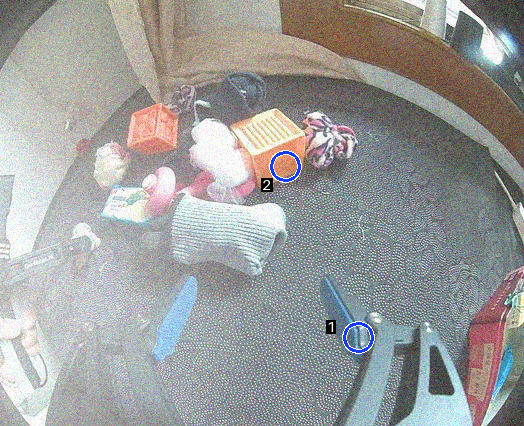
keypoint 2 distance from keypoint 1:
165 mm
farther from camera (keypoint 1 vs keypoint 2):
Keypoint 2
